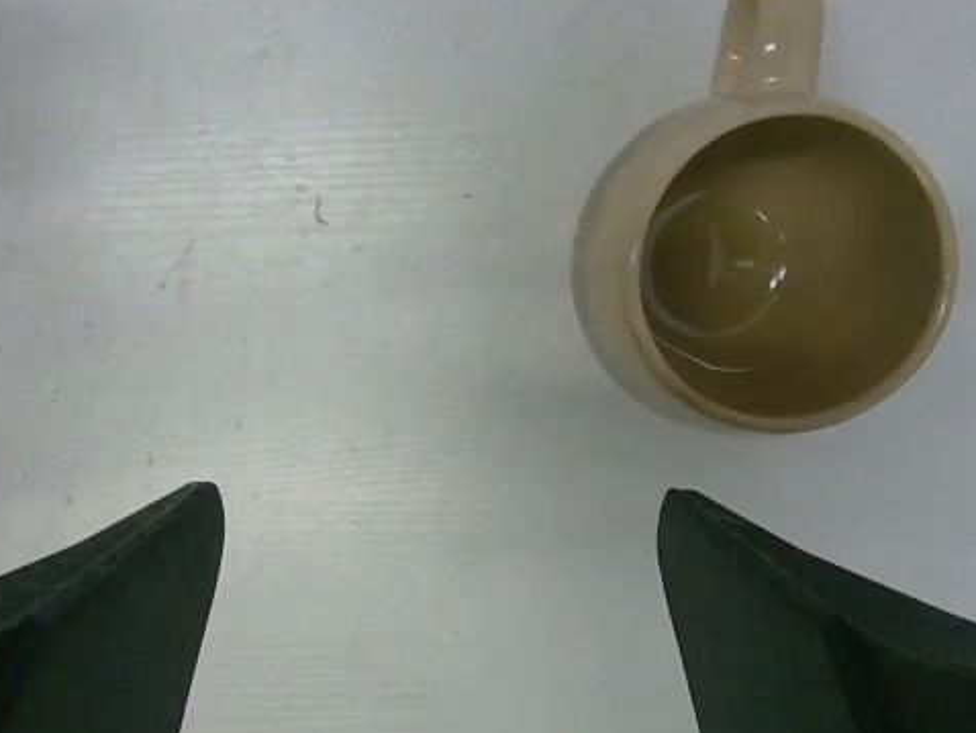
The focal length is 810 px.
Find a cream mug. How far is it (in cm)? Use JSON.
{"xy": [766, 248], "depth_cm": 27.9}
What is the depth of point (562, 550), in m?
0.316
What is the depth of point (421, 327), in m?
0.299
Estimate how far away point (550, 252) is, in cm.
29.2
